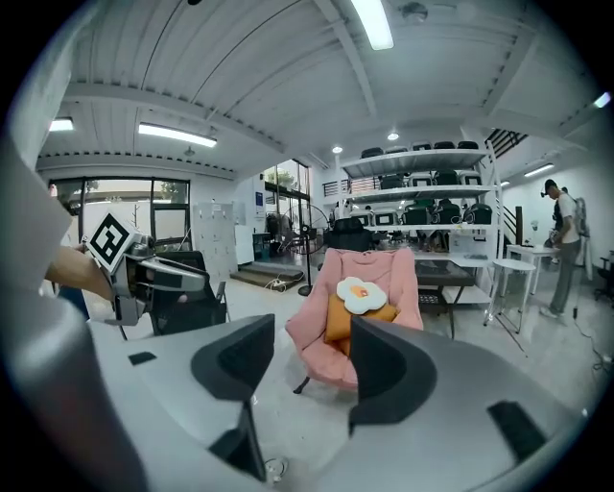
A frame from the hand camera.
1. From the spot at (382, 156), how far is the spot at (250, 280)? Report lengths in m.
3.22 m
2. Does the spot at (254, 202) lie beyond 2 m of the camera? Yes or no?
yes
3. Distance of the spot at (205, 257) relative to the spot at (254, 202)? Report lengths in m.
2.50 m
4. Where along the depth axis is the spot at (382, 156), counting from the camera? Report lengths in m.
1.51 m
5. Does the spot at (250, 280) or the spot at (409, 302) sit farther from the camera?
the spot at (250, 280)
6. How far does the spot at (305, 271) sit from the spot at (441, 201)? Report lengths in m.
3.03 m
